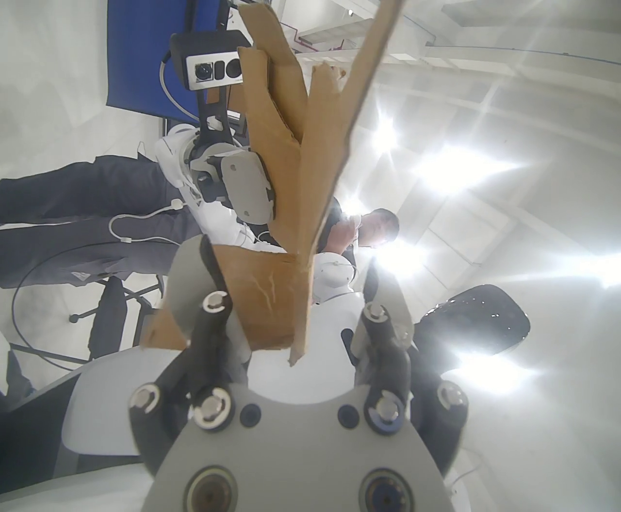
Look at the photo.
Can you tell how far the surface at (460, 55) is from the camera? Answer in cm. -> 395.7 cm
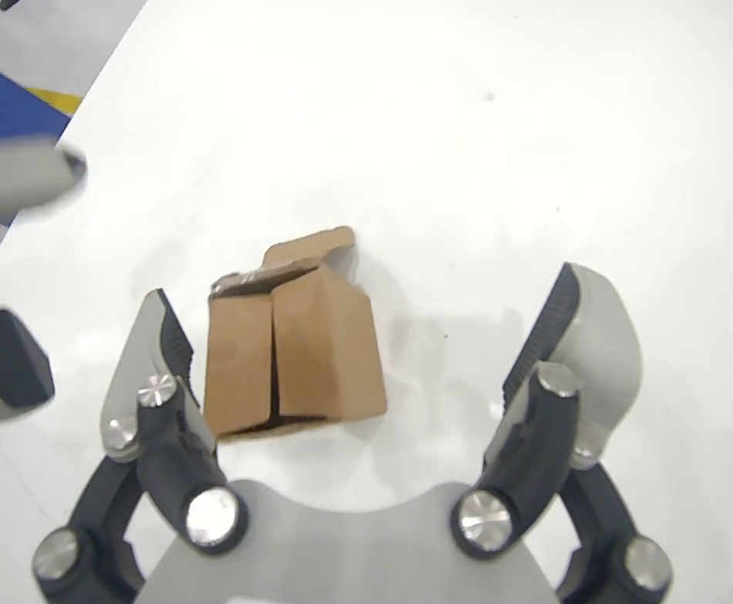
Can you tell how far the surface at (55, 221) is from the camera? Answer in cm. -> 39.9 cm
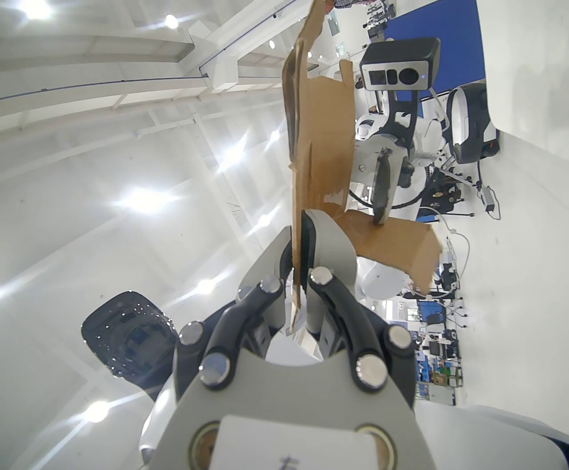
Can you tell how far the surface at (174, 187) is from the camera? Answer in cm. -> 426.3 cm
